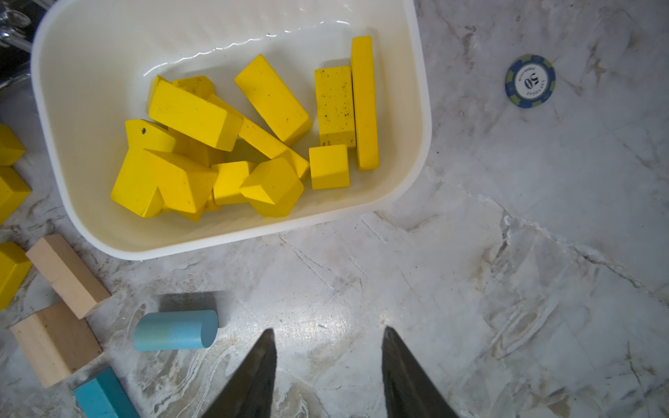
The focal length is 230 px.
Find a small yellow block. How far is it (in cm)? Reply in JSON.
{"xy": [261, 84], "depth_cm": 17.8}
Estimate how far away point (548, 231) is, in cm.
20.9
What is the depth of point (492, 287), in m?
0.21
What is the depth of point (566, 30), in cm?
19.6
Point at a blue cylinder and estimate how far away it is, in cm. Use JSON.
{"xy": [186, 330], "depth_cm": 20.0}
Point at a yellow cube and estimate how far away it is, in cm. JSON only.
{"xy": [273, 187], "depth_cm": 16.4}
